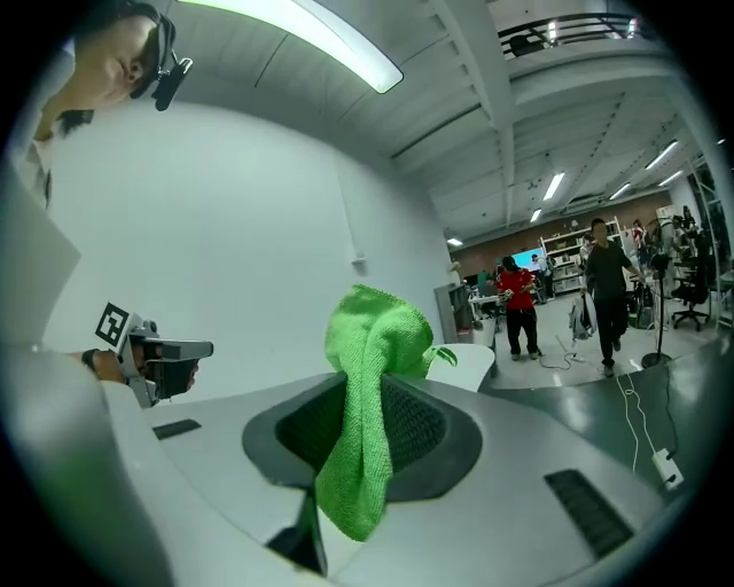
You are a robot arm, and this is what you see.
Operator: How much distance separates the camera from point [380, 376]? Use meters. Format: JSON
Robot: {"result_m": 0.103}
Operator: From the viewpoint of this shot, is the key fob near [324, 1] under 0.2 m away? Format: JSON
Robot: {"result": null}
Operator: What is the depth value of the cloth near [369, 402]? Use meters. Format: JSON
Robot: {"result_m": 0.099}
